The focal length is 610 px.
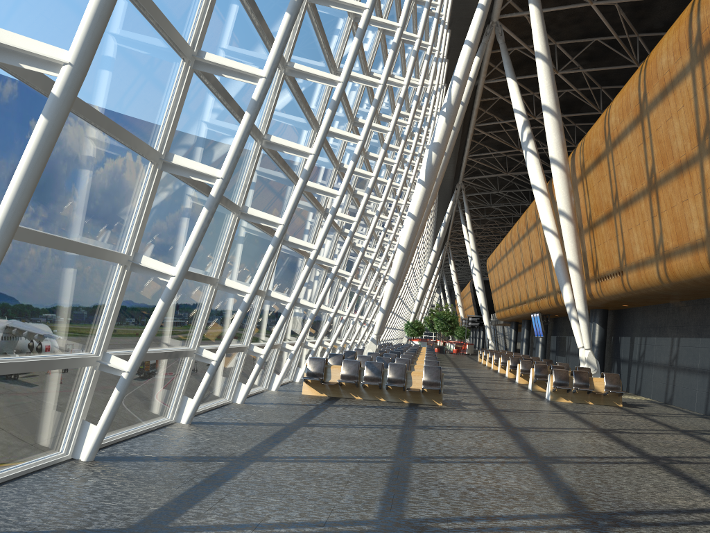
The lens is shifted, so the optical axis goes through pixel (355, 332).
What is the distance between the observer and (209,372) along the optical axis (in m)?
9.14

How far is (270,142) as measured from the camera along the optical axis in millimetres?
9097

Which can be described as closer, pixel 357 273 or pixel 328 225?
pixel 328 225

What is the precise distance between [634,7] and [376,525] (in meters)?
31.9

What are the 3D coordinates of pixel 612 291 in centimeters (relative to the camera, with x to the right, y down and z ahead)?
(781, -125, 1854)

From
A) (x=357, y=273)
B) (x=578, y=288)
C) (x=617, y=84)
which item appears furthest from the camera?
(x=617, y=84)

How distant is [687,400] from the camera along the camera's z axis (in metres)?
16.8

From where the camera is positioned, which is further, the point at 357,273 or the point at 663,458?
the point at 357,273

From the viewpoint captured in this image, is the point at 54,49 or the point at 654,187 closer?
the point at 54,49

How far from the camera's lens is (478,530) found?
199 inches

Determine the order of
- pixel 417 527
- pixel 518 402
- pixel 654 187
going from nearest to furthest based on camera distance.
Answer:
1. pixel 417 527
2. pixel 654 187
3. pixel 518 402

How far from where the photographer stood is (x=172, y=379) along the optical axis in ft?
29.2

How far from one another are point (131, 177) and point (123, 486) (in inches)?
119

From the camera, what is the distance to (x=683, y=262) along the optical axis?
13162 mm

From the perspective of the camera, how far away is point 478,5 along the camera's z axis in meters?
19.2

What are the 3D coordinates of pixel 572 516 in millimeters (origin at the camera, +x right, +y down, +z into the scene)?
(2011, 1698, 5655)

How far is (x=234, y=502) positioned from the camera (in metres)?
5.40

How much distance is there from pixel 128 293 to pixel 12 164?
7.99 feet

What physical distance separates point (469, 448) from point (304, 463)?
2.79 metres

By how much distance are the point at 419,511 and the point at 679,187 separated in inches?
416

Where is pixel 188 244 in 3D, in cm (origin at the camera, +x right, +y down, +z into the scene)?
(-174, -92, 638)

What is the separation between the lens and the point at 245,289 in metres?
9.14

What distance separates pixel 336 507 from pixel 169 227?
392cm
